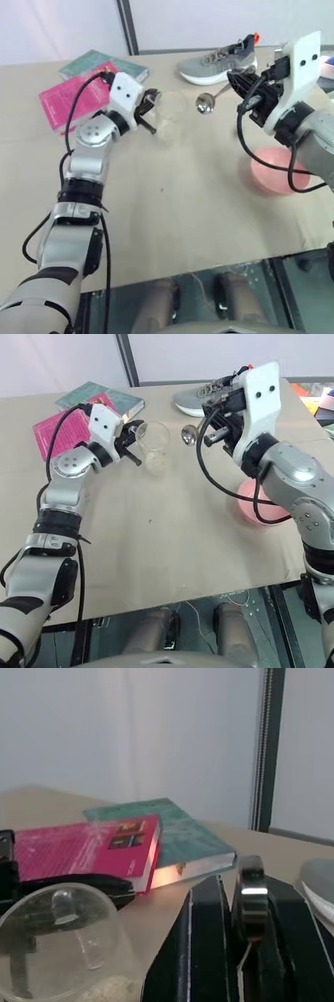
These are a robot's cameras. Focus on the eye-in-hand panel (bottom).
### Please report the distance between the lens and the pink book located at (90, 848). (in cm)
51.5 centimetres

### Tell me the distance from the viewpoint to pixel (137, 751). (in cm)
93.0 centimetres

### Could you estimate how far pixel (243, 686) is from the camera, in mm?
787 millimetres

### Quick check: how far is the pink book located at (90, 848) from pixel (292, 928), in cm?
46.2 centimetres

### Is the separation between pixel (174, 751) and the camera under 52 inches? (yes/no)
yes

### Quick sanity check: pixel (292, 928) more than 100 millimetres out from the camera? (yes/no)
no

